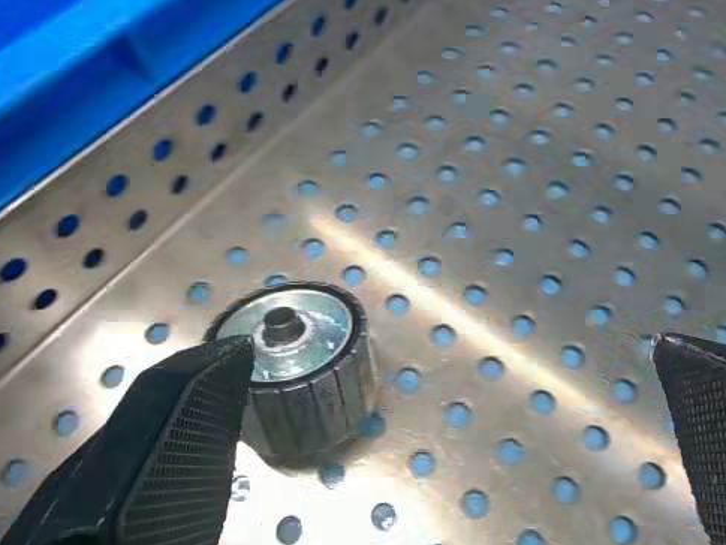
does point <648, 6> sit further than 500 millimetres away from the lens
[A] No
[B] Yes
[A] No
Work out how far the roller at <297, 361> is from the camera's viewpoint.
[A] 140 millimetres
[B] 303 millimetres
[A] 140 millimetres
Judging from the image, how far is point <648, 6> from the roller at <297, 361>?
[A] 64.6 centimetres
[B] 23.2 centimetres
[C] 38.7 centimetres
[B] 23.2 centimetres
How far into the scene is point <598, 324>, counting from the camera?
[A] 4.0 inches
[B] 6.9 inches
[B] 6.9 inches
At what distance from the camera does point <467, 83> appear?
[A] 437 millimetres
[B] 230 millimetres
[B] 230 millimetres
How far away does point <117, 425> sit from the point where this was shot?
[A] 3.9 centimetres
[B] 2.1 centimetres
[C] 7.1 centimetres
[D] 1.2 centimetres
[C] 7.1 centimetres
